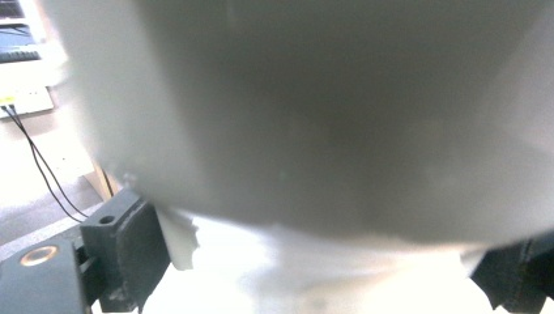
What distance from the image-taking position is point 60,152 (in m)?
1.230

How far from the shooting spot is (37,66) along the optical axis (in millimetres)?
1084

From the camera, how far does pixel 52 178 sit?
1246mm

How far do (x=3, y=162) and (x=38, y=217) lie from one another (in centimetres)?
30.7

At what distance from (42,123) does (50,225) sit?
0.503 m

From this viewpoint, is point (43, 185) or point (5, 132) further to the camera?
point (43, 185)

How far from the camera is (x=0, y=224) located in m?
1.175

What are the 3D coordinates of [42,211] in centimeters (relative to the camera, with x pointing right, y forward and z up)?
(-106.2, 127.2, -24.4)

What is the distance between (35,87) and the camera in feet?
3.475

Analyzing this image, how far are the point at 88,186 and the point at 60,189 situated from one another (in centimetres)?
12.9

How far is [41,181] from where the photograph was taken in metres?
1.224

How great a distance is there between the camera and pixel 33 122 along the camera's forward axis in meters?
1.109

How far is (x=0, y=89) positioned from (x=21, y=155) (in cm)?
27.3

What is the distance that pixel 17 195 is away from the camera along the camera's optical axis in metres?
1.179

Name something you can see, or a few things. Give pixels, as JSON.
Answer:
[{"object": "tumbler", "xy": [314, 111]}]

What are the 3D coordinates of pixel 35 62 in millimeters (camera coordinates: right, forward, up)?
(-938, 1094, 370)
